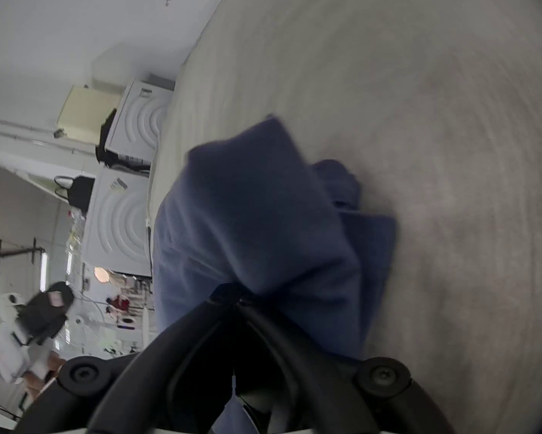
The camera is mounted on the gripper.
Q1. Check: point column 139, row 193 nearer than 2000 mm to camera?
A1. Yes

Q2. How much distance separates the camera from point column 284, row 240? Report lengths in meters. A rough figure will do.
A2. 0.08 m

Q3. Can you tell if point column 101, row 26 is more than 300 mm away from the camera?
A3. Yes

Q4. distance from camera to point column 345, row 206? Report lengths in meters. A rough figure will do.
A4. 0.09 m

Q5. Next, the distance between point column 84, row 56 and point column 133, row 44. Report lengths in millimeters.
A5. 468 mm

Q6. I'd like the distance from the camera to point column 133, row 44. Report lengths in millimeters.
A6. 868 mm

